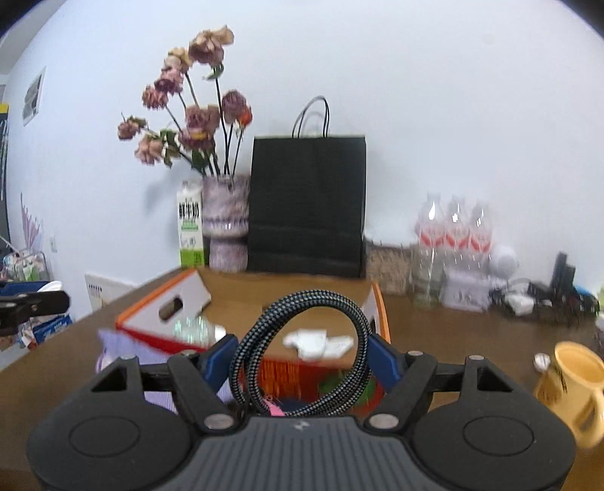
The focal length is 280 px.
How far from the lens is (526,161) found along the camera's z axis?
49.0 centimetres

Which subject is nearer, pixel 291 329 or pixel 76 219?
pixel 291 329

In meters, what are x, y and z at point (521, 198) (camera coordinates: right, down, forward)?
(0.545, -0.186, 0.524)

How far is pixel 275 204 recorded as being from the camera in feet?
1.98

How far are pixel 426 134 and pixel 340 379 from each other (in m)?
0.58

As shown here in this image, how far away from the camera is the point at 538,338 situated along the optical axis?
38.7 centimetres

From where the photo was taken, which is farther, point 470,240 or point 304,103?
point 304,103

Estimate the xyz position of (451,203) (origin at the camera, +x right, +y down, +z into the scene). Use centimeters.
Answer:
(34.7, -16.4, 57.7)

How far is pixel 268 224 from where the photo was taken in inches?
24.38

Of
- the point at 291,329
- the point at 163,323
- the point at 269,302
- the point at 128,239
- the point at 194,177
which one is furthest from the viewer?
the point at 128,239

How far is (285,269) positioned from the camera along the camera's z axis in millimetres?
635

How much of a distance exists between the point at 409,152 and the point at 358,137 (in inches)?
6.50

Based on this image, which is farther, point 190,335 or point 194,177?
point 194,177

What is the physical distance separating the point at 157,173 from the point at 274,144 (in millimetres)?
480

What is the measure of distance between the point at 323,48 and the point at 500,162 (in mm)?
526

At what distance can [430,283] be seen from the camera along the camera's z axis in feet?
1.77

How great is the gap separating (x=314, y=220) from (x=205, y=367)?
1.696 feet

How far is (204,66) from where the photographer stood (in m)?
0.64

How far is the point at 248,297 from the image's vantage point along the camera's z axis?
0.51 m

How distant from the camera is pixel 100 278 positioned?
104.1 cm

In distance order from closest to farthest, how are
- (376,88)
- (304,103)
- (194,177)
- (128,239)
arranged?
(376,88) → (304,103) → (194,177) → (128,239)

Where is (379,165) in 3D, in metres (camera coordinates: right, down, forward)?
(0.182, -0.254, 0.616)

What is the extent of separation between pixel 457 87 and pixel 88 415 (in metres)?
0.78
